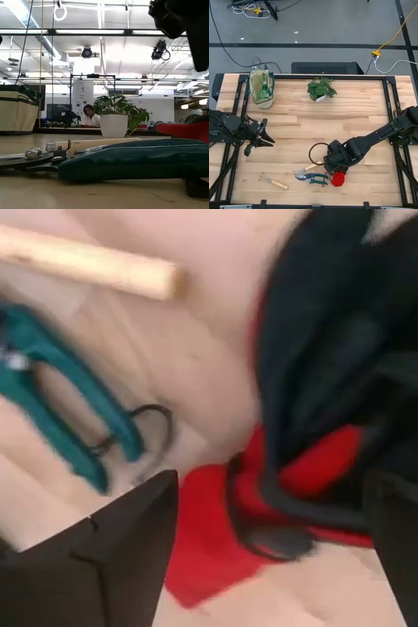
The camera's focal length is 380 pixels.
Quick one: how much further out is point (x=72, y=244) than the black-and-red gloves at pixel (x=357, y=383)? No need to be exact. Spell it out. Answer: Four centimetres
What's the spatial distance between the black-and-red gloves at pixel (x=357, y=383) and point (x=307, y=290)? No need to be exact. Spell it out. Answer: Four centimetres
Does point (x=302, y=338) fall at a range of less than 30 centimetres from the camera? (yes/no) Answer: Yes
